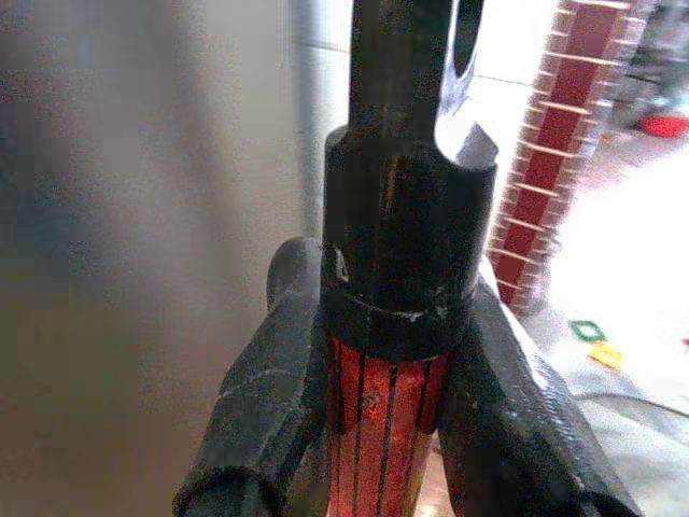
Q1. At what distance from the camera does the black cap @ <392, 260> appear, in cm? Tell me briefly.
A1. Approximately 5.8 cm.

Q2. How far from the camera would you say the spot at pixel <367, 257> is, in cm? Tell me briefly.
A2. 5.9 cm, roughly.

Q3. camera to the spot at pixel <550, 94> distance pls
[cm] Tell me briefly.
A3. 44.7 cm from the camera.

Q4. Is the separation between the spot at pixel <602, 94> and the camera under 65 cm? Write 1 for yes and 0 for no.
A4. 1

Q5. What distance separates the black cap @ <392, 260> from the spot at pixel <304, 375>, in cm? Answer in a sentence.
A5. I get 2.0 cm.

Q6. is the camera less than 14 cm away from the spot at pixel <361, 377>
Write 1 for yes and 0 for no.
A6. 1

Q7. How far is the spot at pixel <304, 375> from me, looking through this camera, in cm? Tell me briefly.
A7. Roughly 6.0 cm from the viewpoint.

